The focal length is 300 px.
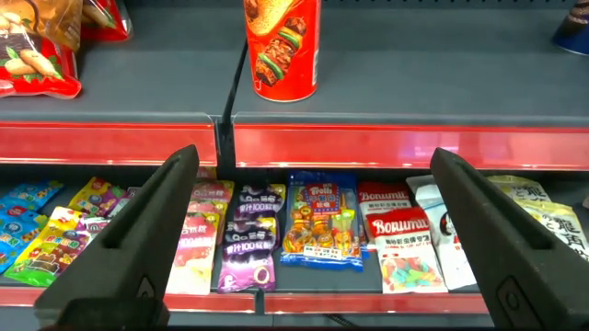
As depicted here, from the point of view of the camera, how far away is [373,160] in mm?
279

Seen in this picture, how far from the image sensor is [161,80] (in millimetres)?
320

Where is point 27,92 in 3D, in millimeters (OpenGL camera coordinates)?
(-269, 81, -302)

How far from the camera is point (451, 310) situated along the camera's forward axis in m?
0.59

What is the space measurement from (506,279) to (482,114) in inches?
9.43

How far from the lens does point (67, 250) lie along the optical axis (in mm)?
621

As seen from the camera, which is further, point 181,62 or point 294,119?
point 181,62

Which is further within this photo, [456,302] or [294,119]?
[456,302]

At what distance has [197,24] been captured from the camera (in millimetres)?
427

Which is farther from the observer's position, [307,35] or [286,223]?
[286,223]

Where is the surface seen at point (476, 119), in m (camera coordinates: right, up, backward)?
(0.166, 0.048, -0.271)

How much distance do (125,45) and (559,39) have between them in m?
0.55

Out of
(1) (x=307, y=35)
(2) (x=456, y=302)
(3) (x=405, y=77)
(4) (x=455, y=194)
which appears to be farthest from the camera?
(2) (x=456, y=302)

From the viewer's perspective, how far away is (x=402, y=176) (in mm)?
748

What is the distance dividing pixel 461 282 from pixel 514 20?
0.47m

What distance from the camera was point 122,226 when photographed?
0.277 feet

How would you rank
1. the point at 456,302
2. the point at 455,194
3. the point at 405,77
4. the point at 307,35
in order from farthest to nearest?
the point at 456,302 > the point at 405,77 > the point at 307,35 > the point at 455,194

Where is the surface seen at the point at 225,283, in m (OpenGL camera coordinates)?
(-0.128, -0.212, -0.572)

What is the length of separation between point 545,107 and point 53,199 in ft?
3.03

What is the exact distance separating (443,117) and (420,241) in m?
0.40

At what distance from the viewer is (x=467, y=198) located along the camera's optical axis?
0.10 metres

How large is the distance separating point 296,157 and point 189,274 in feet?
1.39

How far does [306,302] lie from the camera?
57.9 cm
